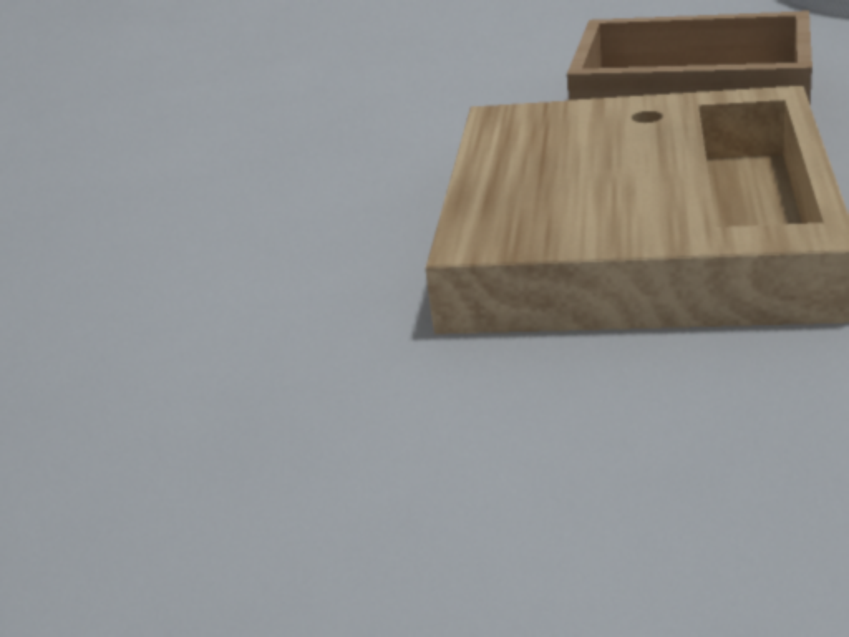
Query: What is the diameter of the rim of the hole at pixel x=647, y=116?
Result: 0.9 centimetres
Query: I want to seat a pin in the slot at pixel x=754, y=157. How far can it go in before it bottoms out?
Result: 1.7 centimetres
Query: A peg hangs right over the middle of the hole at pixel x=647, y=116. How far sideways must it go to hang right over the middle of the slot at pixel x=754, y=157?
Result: 4.0 centimetres
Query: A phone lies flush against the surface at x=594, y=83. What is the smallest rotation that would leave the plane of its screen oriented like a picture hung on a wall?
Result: 0 deg
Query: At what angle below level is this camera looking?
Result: 31 deg
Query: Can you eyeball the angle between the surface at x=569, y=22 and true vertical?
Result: 90 deg
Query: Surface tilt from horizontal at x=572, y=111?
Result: 0 deg
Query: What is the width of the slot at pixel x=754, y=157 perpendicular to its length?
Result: 2.4 centimetres
